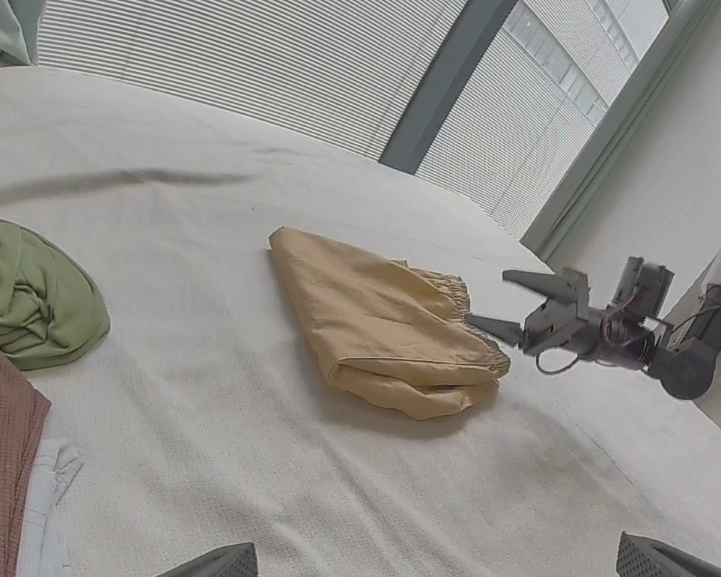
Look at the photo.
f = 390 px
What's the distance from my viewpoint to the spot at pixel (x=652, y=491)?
around 37.1 cm
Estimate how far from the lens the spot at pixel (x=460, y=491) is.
around 27.7 cm
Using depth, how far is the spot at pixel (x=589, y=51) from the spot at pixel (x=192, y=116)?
around 170.3 cm
